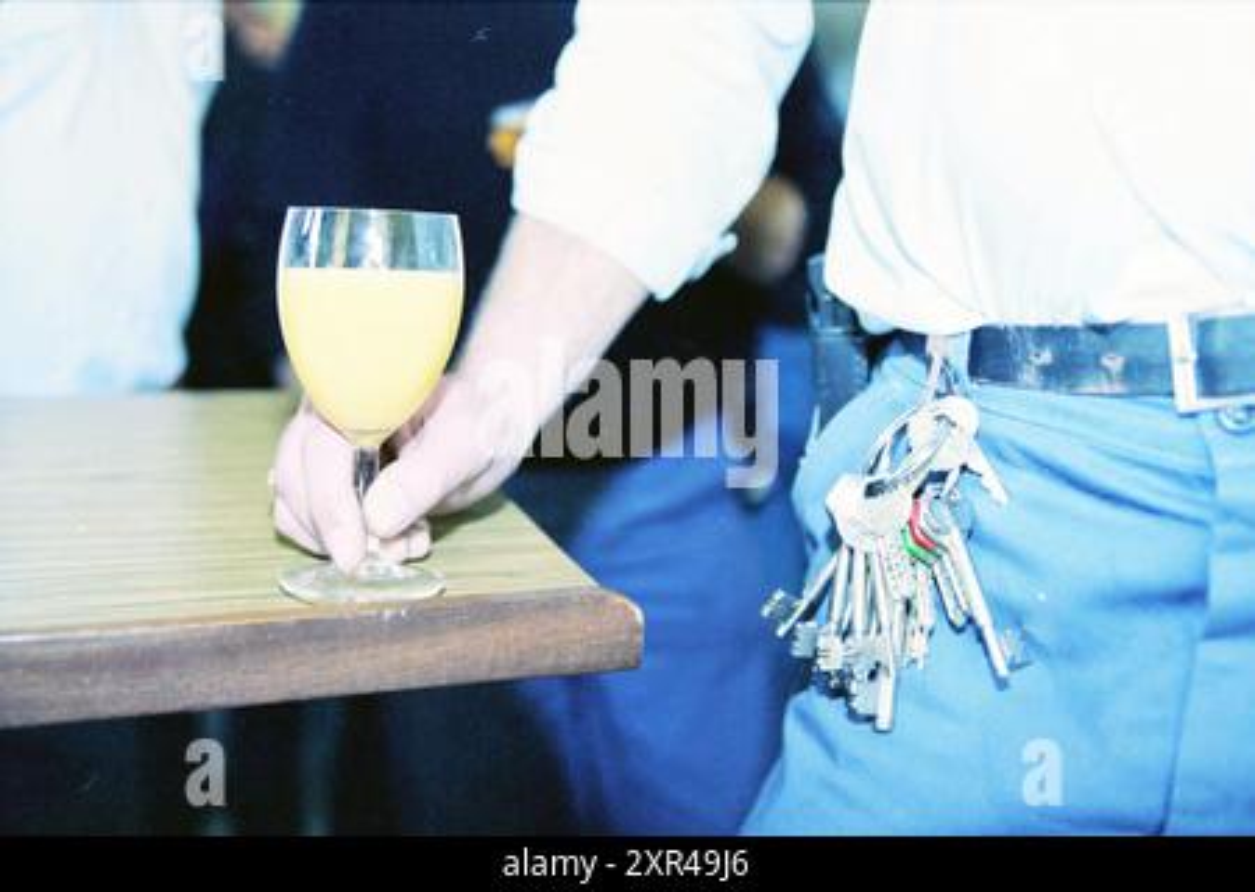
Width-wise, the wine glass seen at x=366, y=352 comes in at 59 mm.
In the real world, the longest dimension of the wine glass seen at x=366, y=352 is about 144 mm.
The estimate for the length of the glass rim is 62 mm.
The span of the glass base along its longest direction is 59 mm.
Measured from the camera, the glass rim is 725 mm away.
